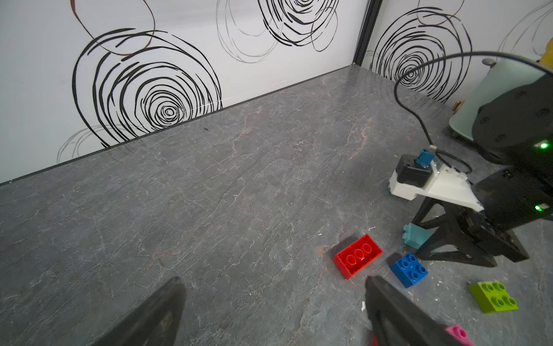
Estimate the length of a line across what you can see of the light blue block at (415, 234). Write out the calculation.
True span ≈ 3.4 cm
Edge pixels: (411, 246), (419, 226)
Span in the image = √((419 − 411)² + (246 − 226)²) = 22 px
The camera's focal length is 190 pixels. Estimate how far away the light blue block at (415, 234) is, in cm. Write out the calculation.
Distance from the camera = focal length × true span ÷ span in the image = 190 × 3.4 ÷ 22 = 29.4 cm
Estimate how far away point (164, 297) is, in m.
0.078
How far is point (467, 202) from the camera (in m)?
0.229
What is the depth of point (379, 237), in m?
0.322
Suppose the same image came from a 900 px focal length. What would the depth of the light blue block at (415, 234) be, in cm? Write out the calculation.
Distance from the camera = focal length × true span ÷ span in the image = 900 × 3.4 ÷ 22 = 139.1 cm
